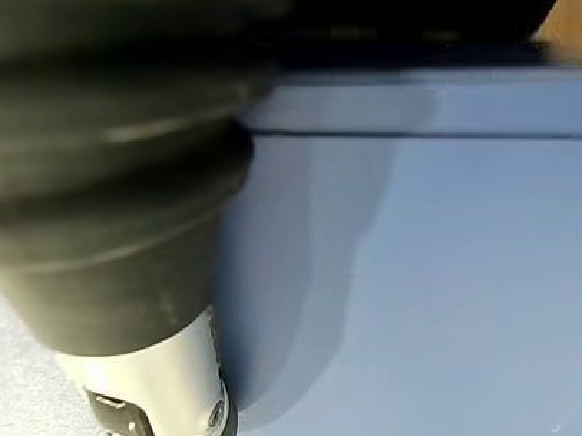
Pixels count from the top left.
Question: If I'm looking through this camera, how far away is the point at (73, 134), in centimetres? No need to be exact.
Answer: It's about 7 centimetres away.

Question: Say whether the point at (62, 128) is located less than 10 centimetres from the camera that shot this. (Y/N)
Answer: Y

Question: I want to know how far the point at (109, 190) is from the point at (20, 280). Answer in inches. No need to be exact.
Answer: 1 inch or so.

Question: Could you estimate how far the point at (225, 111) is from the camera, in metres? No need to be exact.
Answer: Depth: 0.08 metres.

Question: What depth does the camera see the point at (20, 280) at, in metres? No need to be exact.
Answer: It's roughly 0.09 metres from the lens.

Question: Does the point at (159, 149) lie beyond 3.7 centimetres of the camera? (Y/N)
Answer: Y

